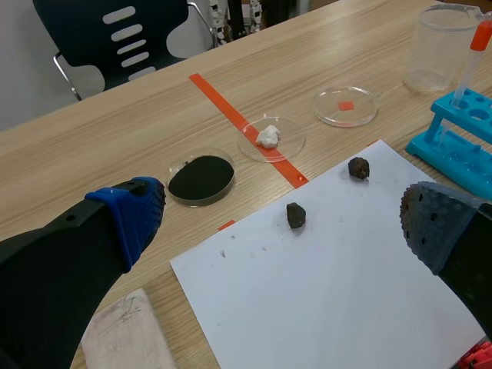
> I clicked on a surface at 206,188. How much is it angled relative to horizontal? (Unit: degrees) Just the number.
3
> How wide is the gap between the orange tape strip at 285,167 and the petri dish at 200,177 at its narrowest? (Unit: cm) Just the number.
3.7
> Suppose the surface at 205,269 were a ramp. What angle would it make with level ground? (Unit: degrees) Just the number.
1
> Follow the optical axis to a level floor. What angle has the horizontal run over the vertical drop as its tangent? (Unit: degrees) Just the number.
40
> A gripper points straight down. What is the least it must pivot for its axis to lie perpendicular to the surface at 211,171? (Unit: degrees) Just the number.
3
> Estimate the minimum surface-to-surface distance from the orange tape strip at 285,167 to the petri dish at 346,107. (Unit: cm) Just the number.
8.6
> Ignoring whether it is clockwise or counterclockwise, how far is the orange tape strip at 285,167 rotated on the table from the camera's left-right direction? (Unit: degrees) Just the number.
59
